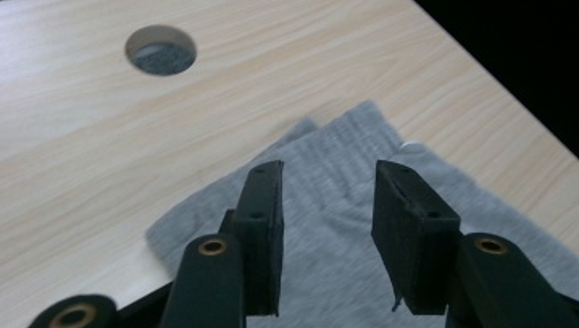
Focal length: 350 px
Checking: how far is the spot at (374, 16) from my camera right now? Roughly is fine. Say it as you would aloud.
thirty-three centimetres
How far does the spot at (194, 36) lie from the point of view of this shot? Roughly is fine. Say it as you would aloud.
twenty-eight centimetres
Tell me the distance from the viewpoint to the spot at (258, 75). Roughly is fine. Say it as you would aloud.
twenty-seven centimetres
